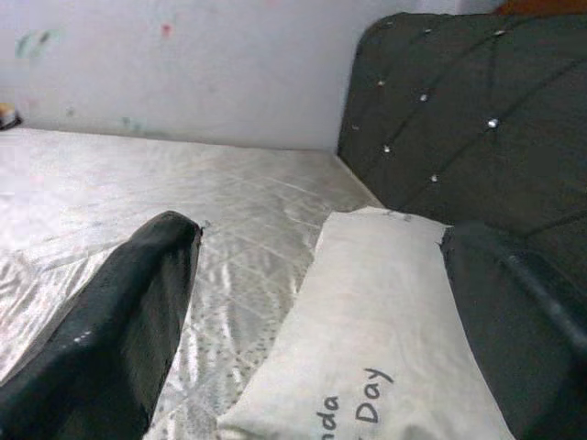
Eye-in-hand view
Is the spot at pixel (193, 317) out past 1 meter from the camera? no
Is the spot at pixel (222, 341) farther from the camera than the spot at pixel (74, 247), or is it the other way around? Answer in a sentence. Depth comparison of the spot at pixel (222, 341) and the spot at pixel (74, 247): the farther is the spot at pixel (74, 247).
Taking depth into account, what's the distance between the spot at pixel (222, 341) and the pillow seen at (385, 313)? Roughly is fine. Answer in a sentence. The segment joining the spot at pixel (222, 341) and the pillow seen at (385, 313) has a length of 0.26 meters.
Please estimate how far the spot at pixel (538, 216) lies from the spot at pixel (189, 370). Roughly is fine. Answer in a sentence. As the crow flies, the spot at pixel (538, 216) to the spot at pixel (189, 370) is 0.62 meters.
Compute the depth of the pillow seen at (385, 313) in camera coordinates. Roughly is fine. Answer in a sentence. Measured from the camera, the pillow seen at (385, 313) is 0.47 meters away.
